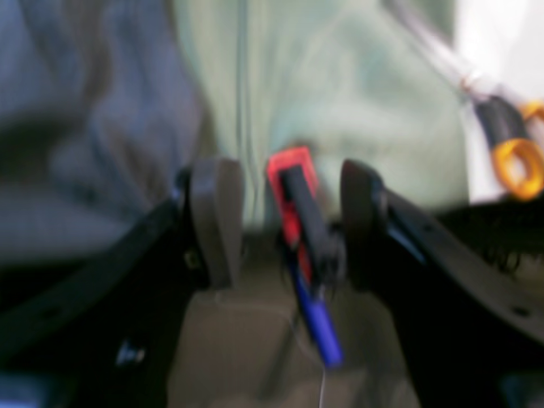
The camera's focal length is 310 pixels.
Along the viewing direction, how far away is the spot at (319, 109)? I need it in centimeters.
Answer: 22.8 centimeters
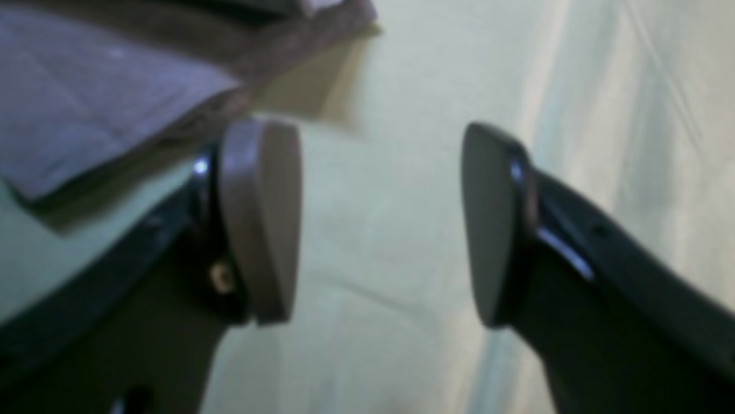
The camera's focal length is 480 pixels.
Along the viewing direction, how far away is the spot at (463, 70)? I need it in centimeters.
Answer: 24.1 centimeters
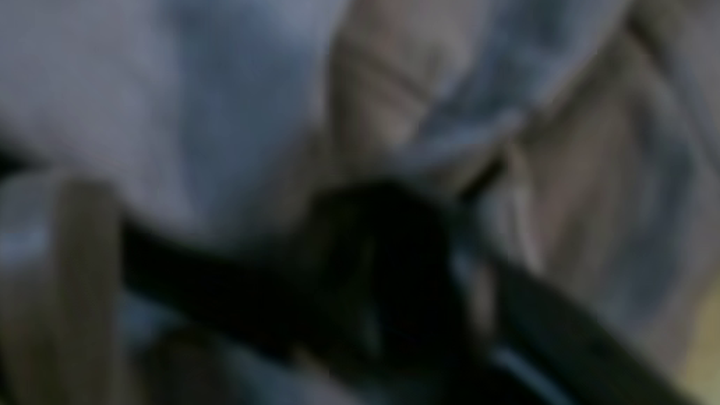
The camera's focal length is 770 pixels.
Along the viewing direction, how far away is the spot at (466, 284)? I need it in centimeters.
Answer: 8.8 centimeters
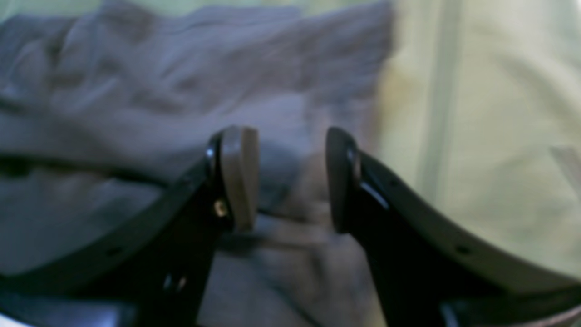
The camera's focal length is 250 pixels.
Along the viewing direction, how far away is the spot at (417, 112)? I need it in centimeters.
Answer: 19.2 centimeters
